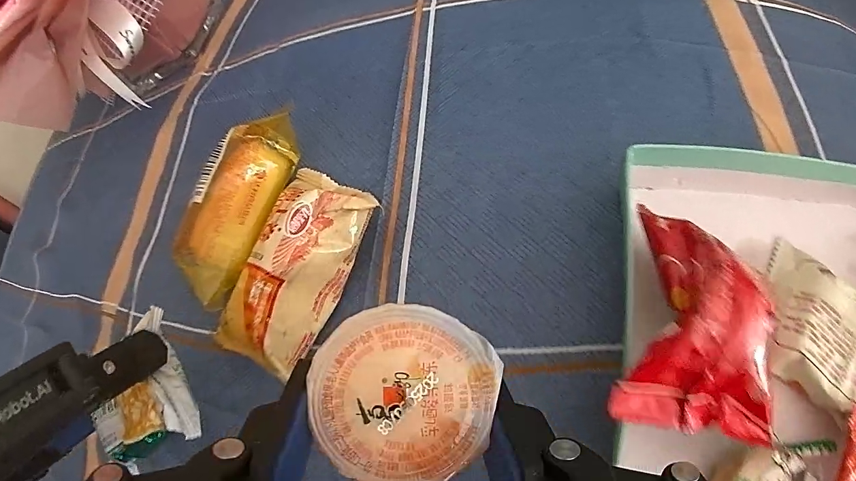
If the image were flipped only top to bottom, which side of the pale packet near (290, 284) would the red packet near (703, 373) be on, left or right?
Answer:
right
If you kept only the pixel columns with index below width / 2, would the pale packet near (290, 284) still be visible?
Answer:
yes
To make 'the red packet near (703, 373) is ___ the camera than the pale packet near (290, 284)' false, which would you put in the blank, farther from or closer to?
Answer:
farther from
If a sensor reports each object's distance from the lens in meters, which reading would be higher, the pale packet near (290, 284) or the red packet near (703, 373)?
Answer:
the pale packet
To blur out the red packet near (703, 373) for privacy, which half of the image should I blur, right or left?
Answer:
right
